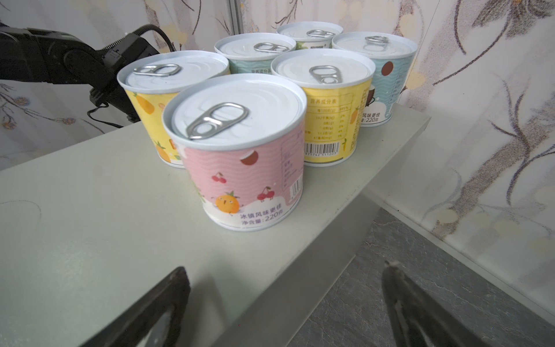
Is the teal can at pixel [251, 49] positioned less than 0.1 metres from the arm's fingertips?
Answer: Nope.
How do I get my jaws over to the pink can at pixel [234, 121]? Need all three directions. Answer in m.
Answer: 0.023 metres to the left / 0.063 metres up / 0.033 metres forward.
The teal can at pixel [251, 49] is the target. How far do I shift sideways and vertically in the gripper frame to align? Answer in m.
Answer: 0.028 metres to the left / 0.096 metres up.
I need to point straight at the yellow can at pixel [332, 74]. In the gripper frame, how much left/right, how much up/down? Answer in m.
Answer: 0.034 metres to the right / 0.080 metres up.
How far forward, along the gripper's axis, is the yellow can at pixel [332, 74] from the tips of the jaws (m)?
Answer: 0.082 metres.
